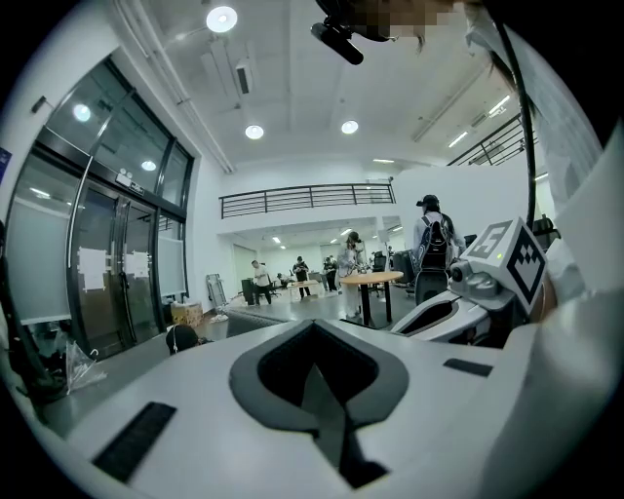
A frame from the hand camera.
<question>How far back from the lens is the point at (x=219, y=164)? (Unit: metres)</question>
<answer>Depth: 4.337 m.</answer>
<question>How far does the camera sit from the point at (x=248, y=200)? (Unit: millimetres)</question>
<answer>Depth: 4638 mm.</answer>
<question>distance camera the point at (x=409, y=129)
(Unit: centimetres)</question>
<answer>Approximately 455.7 cm.</answer>
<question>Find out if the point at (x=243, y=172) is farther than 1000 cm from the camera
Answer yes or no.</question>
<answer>No.</answer>
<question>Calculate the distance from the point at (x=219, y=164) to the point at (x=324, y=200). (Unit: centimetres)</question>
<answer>The distance is about 398.4 cm.</answer>
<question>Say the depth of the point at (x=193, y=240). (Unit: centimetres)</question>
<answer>307.4 cm.</answer>
